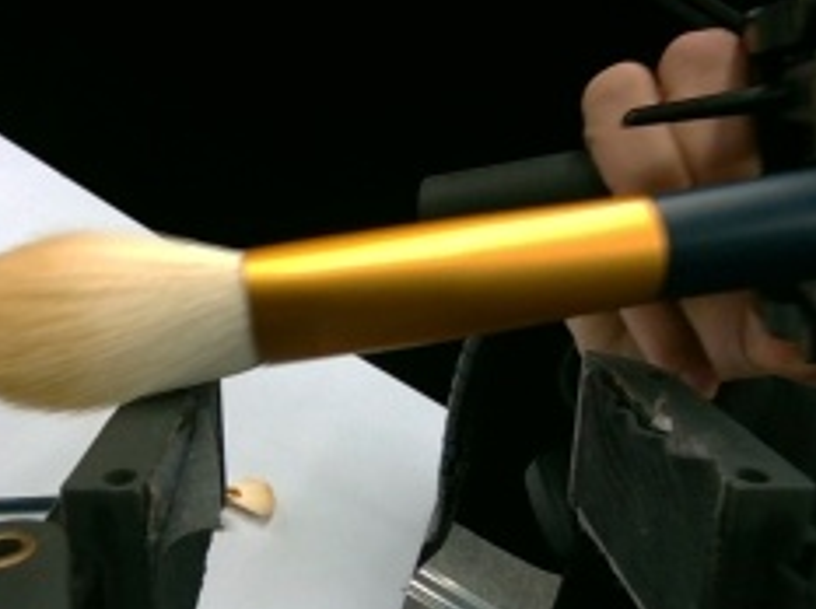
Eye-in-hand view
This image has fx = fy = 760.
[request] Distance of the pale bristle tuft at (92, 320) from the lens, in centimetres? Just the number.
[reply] 8.6
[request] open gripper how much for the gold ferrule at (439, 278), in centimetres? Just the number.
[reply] 1.4
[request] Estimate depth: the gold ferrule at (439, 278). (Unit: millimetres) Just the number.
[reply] 87
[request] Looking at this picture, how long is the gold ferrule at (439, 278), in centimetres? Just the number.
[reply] 4.7
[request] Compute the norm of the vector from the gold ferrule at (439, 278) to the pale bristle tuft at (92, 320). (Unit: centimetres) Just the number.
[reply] 4.0
